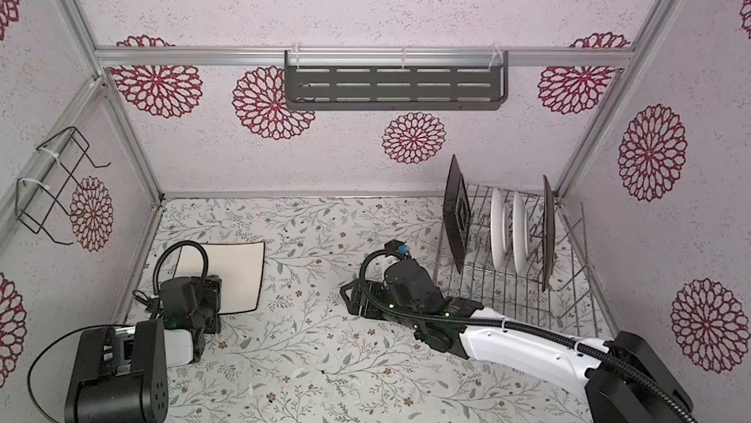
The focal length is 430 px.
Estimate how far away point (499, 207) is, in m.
0.996
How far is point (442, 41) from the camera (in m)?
0.936
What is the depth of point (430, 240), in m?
1.145
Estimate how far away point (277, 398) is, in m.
0.874
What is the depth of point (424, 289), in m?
0.658
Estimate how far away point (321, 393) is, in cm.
88.1
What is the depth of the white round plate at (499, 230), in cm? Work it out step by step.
Edge pixels: (499, 192), (499, 269)
Actual span ≈ 17.9 cm
Apparent span = 269 - 192 = 77 px
Depth = focal length × actual span / apparent span = 430 × 17.9 / 77 = 100.0 cm
